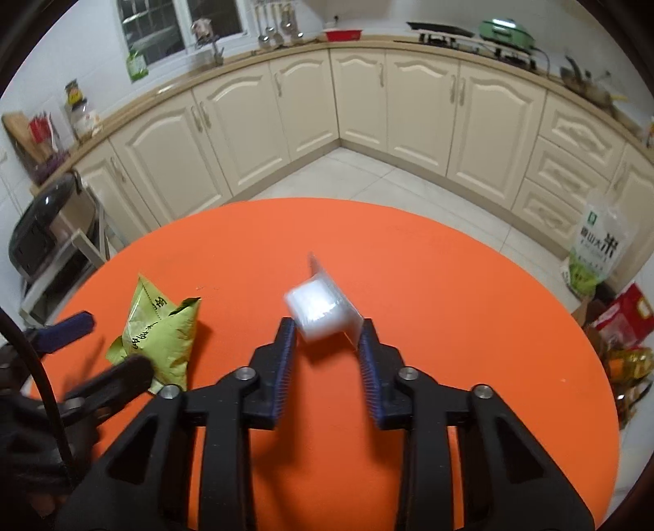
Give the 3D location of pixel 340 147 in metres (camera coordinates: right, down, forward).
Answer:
(0.115, -0.817, 1.629)

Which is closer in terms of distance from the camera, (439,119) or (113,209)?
(113,209)

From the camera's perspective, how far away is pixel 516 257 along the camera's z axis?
0.93 metres

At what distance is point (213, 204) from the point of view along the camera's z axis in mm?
1212

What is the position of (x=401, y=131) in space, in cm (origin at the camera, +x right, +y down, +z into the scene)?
(42.7, -73.1, 121.0)

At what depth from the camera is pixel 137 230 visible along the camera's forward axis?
3.151 feet

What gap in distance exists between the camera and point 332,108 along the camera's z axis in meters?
1.39

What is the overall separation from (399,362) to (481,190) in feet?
4.34

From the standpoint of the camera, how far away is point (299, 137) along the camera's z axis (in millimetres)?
1369

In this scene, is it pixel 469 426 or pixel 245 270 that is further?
pixel 245 270

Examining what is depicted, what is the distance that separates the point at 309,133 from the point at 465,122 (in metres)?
0.91

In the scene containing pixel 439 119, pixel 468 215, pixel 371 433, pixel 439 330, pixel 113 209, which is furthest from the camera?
pixel 468 215

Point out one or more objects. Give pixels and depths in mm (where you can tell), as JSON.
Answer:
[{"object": "rice bag", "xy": [596, 249]}, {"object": "black cooker", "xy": [36, 241]}, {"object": "small white plastic cup", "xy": [316, 306], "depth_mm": 125}]

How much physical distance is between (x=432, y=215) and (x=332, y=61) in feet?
3.54

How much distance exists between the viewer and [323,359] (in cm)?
12.6

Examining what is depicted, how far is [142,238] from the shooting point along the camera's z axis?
0.21m

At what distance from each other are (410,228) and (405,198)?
116.6 cm

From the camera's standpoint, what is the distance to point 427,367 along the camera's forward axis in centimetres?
11.5
